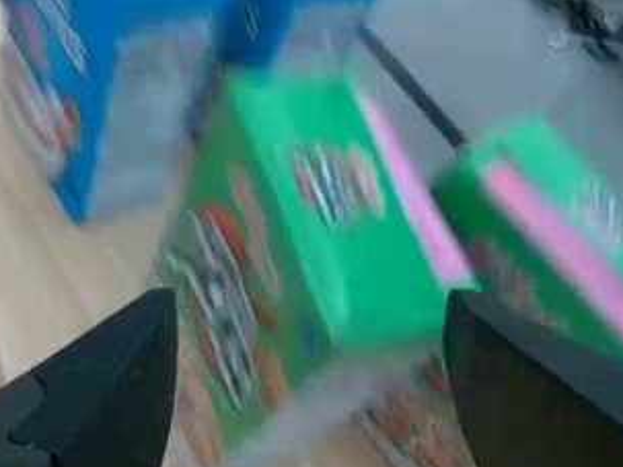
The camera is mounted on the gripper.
The green box located at (295, 252) appears at a camera distance of 5.5 in.
The distance from point (147, 428) to the green box located at (295, 252) is 2.5 in.
Between point (93, 284) and point (469, 200), the one lying at greater depth is point (93, 284).
Looking at point (147, 428) and point (584, 128), the camera sits closer to point (147, 428).
Point (389, 83) sits 77.3 in from the camera.
Relative to the camera, point (519, 334) sits at a depth of 3.5 in.
The estimated depth of point (515, 13) from the camera is 96.7 in.
